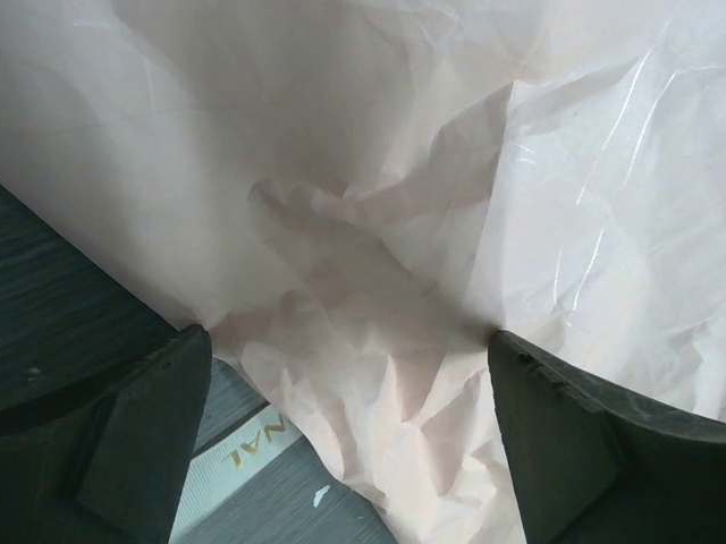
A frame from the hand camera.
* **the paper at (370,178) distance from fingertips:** 4.8 cm.
